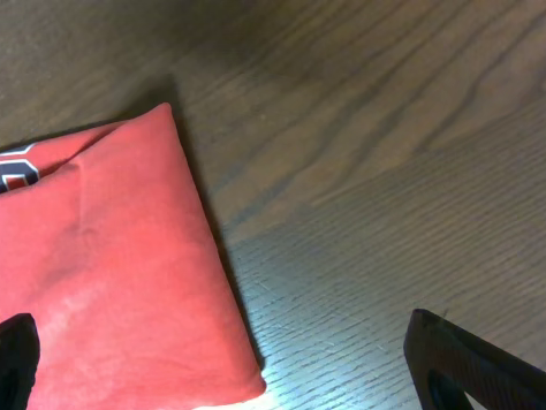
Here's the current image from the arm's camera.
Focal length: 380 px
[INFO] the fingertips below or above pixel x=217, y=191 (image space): Below.
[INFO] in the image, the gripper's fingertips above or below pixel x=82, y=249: Below.
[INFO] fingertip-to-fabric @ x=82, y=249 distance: 12.6 centimeters.
